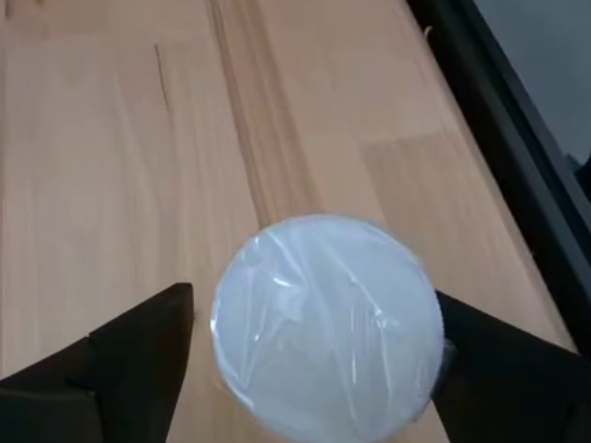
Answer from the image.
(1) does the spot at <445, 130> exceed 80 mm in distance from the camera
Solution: yes
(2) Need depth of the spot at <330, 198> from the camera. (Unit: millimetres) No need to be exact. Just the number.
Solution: 185
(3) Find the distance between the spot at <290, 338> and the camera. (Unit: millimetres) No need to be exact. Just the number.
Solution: 85
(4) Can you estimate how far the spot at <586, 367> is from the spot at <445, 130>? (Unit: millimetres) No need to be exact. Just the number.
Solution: 150
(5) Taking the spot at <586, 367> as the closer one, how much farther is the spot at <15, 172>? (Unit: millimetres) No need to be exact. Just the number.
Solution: 114
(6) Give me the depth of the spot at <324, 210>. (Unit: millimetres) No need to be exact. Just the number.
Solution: 181
